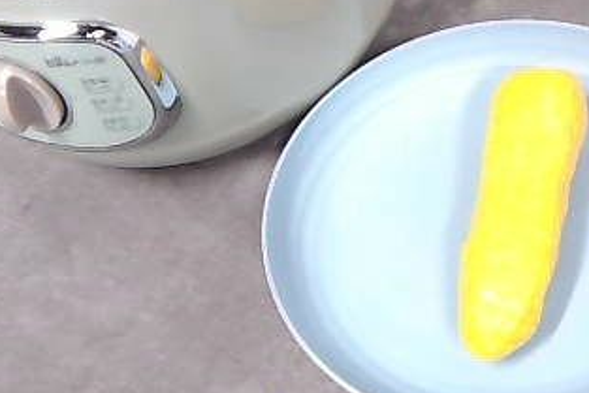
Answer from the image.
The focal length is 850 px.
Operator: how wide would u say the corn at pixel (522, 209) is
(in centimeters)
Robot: 4 centimeters.
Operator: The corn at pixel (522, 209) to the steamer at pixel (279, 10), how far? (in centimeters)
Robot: 13 centimeters.
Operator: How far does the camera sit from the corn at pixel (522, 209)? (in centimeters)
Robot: 34 centimeters.
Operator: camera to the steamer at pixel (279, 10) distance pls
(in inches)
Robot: 14 inches.
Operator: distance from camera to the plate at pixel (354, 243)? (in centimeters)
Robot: 38 centimeters.
